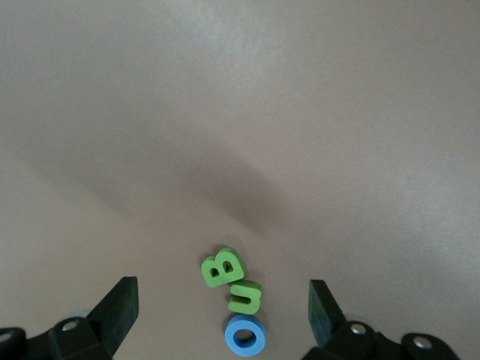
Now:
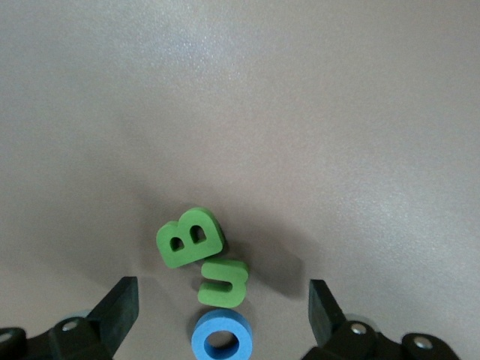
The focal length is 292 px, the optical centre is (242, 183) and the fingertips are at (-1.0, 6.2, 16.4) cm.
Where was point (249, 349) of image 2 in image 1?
[263, 342]
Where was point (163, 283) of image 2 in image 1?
[206, 296]
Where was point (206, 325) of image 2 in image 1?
[234, 324]
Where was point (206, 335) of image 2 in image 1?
[234, 331]
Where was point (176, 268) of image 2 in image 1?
[214, 287]
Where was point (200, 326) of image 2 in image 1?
[230, 325]
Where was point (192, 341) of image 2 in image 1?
[225, 334]
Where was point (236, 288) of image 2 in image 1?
[253, 301]
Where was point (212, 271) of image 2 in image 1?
[237, 290]
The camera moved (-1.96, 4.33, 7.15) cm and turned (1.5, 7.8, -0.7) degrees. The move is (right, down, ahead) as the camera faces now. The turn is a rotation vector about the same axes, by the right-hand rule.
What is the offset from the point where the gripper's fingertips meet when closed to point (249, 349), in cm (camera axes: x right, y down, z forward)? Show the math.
Match in image 1: (263, 342)
Lens distortion: small
Corrected for the turn = (263, 342) rotated by (-1.5, -7.8, 0.7) degrees = (221, 352)
Shift in x = 221 - 249 = -28 px
Pixels from centre = 221 - 242 = -21 px
Depth = (focal length * move right - pixels from centre * move ahead) / shift = (292 * (-1.96) - (-21) * 7.15) / (-28) = (-572.32 - (-150.15)) / (-28) = -422.17 / (-28) = 15.1 cm
Right of the camera = (x - centre x) * depth / focal length = (249 - 242) * 15.1 / 292 = 0.4 cm
Down from the camera = (y - centre y) * depth / focal length = (349 - 183) * 15.1 / 292 = 8.6 cm
Offset = (right, down, depth) - fingertips = (0.4, 8.6, 15.1) - (-1.0, 6.2, 16.4) = (1.4, 2.4, -1.3) cm
Is that point where the fingertips would close? no
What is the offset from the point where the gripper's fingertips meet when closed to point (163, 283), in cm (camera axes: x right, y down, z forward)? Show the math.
Match in image 1: (206, 296)
Lens distortion: small
Corrected for the turn = (206, 296) rotated by (-1.5, -7.8, 0.7) degrees = (163, 307)
Shift in y = 307 - 283 = 24 px
Pixels from centre = 307 - 183 = 124 px
Depth = (focal length * move down - pixels from centre * move ahead) / shift = (292 * 4.33 - 124 * 7.15) / 24 = (1264.36 - 886.6) / 24 = 377.76 / 24 = 15.7 cm
Right of the camera = (x - centre x) * depth / focal length = (163 - 242) * 15.7 / 292 = -4.2 cm
Down from the camera = (y - centre y) * depth / focal length = (283 - 183) * 15.7 / 292 = 5.4 cm
Offset = (right, down, depth) - fingertips = (-4.2, 5.4, 15.7) - (-1.0, 6.2, 16.4) = (-3.2, -0.8, -0.7) cm
Is that point where the fingertips would close? maybe
